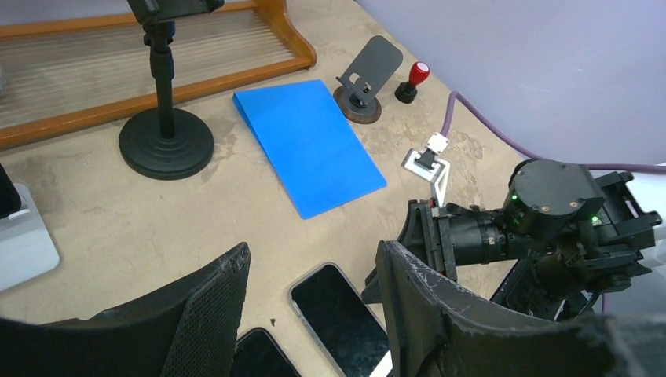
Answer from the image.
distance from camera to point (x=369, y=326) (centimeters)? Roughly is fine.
About 40 centimeters
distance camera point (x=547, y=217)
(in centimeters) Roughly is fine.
About 28 centimeters
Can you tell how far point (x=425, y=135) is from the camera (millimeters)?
About 638 millimeters
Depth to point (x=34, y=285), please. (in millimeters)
About 317 millimeters
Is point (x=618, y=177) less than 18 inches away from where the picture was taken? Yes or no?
Yes
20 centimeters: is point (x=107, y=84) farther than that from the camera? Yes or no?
Yes
